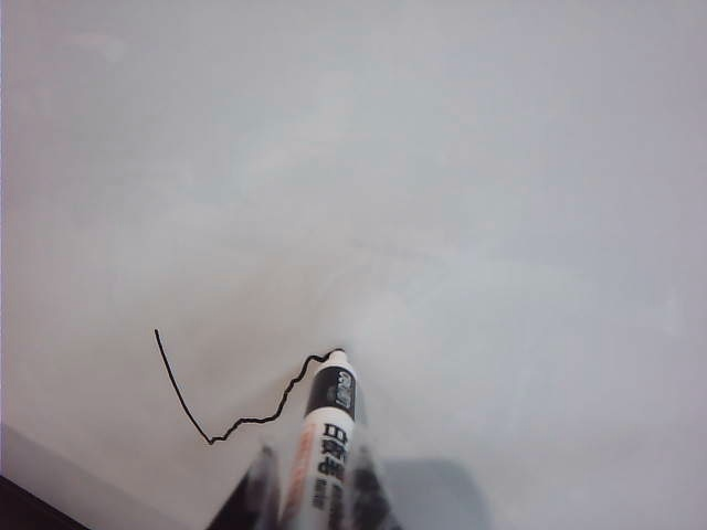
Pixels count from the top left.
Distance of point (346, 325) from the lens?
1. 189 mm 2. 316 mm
1
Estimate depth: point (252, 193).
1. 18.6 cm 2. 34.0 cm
1
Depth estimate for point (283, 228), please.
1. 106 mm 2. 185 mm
2
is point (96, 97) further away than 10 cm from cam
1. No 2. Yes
2
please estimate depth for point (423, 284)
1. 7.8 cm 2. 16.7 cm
2
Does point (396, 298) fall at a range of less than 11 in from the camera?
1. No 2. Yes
2
